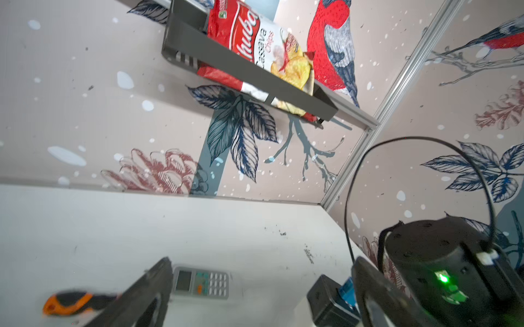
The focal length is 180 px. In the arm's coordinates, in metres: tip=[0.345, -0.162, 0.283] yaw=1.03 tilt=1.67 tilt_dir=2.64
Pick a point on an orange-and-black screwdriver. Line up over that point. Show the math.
Orange-and-black screwdriver: at (70, 302)
Where the gripper would land: below the image
Offset right in the image ≈ -0.159 m
Offset up in the image ≈ 0.097 m
Image right, in the arm's axes = (cos(yaw), sin(yaw)) = (cos(1.03), sin(1.03)) = (0.515, 0.857)
Image up, in the arm's axes = (-sin(yaw), cos(yaw)) = (-0.857, 0.515)
Move = offset right · image right + offset up · image up = -0.159 · (0.515, 0.857) + 0.097 · (-0.857, 0.515) = (-0.165, -0.086) m
New position = tip + move = (0.345, -0.162) + (-0.165, -0.086) = (0.180, -0.248) m
Distance to move = √((-0.165)² + (-0.086)²) = 0.186 m
Lined up before moving (within 0.02 m)? 0.186 ≥ 0.02, so no
